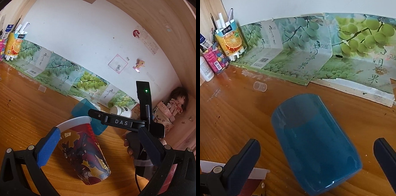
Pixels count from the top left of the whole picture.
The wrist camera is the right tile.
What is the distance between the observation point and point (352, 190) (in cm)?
11.9

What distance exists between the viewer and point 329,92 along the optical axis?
0.739 feet

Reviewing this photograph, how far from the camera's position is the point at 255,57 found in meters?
0.403

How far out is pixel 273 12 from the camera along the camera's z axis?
0.978 ft

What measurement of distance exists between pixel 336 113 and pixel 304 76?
11.0cm

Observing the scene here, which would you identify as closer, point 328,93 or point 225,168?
point 225,168

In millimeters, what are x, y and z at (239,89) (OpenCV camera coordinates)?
(-144, -20, 312)

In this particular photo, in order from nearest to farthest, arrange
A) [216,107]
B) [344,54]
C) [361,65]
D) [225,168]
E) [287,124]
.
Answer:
[225,168] → [287,124] → [361,65] → [344,54] → [216,107]

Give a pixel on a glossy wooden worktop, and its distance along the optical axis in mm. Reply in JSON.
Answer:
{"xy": [231, 120], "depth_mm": 250}

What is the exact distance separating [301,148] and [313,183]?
0.035 metres

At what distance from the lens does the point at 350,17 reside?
0.667 feet

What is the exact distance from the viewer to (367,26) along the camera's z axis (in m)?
0.195

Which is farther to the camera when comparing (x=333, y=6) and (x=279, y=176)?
(x=333, y=6)

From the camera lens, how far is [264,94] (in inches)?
10.60

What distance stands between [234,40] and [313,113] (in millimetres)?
403

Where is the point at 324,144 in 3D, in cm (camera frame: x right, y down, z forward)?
(2.3, 4.2, 11.6)

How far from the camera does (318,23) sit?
0.832ft

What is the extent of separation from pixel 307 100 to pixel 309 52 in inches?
8.25

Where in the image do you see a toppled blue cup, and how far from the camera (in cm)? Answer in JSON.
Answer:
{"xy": [315, 149], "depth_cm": 11.6}
